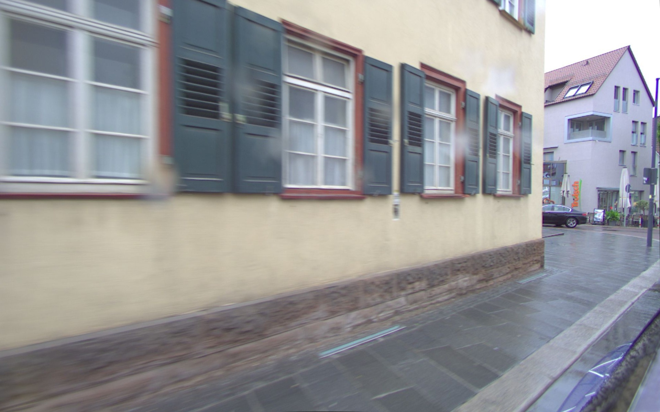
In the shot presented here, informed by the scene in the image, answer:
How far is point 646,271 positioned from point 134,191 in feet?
32.2

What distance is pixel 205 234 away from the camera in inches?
106

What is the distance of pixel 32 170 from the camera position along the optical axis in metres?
2.17

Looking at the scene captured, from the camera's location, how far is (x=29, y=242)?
2.02 meters

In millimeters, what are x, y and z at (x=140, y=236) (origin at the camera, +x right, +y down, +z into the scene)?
(-1299, 231, 2392)

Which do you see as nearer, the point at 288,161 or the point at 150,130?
the point at 150,130

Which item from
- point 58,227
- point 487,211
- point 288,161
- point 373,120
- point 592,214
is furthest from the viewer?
point 592,214

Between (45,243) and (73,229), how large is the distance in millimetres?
157

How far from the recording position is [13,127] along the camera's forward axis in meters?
2.09

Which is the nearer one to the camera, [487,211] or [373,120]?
[373,120]

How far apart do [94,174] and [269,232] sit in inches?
53.9

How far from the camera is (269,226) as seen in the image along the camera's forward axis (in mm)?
3055

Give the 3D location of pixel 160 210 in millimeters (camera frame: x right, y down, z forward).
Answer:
(-1208, 57, 2495)

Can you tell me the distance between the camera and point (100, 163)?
239 centimetres

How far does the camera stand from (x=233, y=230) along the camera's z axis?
9.31 feet

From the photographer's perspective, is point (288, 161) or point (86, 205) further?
point (288, 161)

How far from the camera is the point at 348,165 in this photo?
3.83 meters

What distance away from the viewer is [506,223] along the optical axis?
20.1 feet

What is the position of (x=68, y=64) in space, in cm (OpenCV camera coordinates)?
(-166, -86, 220)

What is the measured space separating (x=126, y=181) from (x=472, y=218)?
475cm

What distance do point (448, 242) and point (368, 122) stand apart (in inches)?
87.3

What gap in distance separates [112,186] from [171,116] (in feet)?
2.05

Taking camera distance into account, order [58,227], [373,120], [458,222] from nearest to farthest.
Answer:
[58,227] < [373,120] < [458,222]
